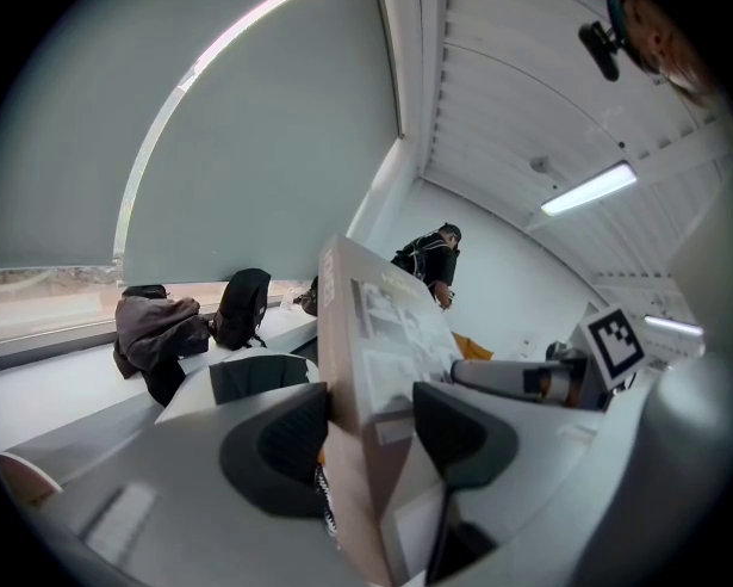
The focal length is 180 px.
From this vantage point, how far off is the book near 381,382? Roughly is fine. 10 centimeters.
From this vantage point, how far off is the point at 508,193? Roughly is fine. 209 centimeters.
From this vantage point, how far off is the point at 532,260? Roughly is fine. 242 centimeters.
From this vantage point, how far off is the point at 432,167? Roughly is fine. 256 centimeters.
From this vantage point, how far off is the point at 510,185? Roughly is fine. 190 centimeters.
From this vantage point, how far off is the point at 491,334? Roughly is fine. 260 centimeters.
